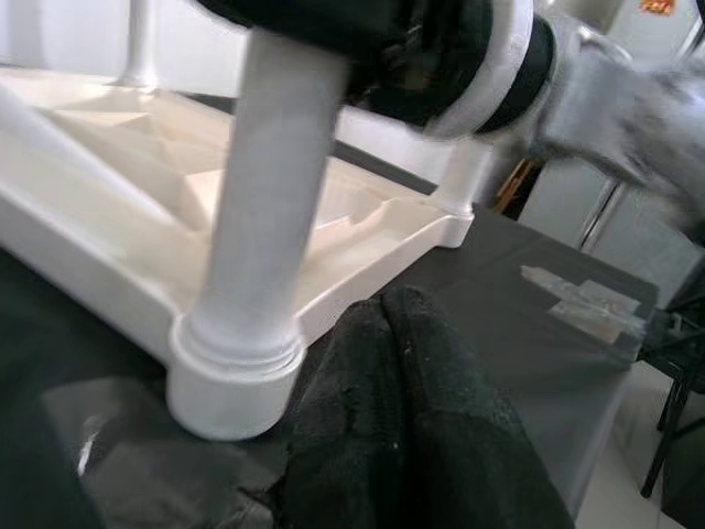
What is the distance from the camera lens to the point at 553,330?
1.237 feet

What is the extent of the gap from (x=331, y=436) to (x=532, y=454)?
28 mm

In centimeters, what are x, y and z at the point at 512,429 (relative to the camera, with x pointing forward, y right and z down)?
(6.3, 2.2, 2.3)

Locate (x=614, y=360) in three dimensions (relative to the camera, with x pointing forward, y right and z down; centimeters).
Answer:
(35.3, 20.2, 7.7)

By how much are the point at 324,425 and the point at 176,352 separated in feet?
0.37

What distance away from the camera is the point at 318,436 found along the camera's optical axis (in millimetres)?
65

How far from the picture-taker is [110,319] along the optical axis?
20.2 cm

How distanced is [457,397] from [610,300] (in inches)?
18.91

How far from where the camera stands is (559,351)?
34.8 cm

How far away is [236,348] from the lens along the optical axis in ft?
0.52

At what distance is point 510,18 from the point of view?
11.6 cm

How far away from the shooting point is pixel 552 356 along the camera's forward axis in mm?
339

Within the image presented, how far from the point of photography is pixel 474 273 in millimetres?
437

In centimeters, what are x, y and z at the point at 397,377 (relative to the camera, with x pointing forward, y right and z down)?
(6.7, 0.6, 1.7)

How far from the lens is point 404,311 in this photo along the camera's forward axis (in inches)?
3.10
